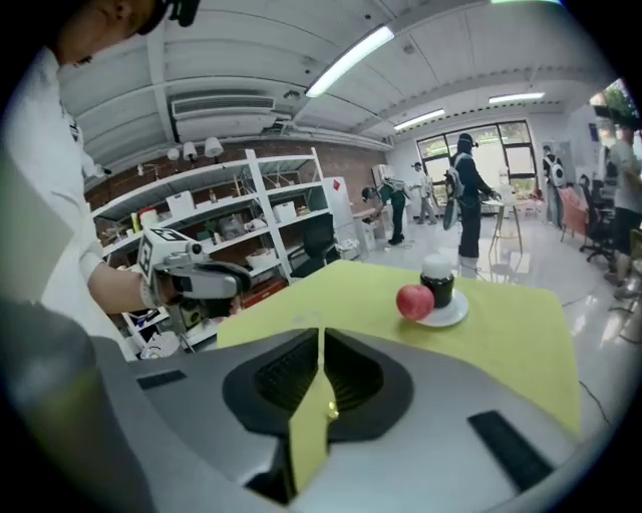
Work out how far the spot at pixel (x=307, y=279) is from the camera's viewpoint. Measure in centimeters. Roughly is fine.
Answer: 62 cm.
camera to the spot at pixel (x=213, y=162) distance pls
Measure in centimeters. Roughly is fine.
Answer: 163 cm.
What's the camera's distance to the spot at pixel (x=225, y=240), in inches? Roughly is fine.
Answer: 55 in.
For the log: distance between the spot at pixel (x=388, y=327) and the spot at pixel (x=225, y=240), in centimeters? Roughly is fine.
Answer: 161 cm.
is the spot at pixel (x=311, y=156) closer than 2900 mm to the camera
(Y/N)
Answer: Y.
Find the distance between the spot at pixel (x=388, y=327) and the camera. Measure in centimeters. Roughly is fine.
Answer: 28 cm.
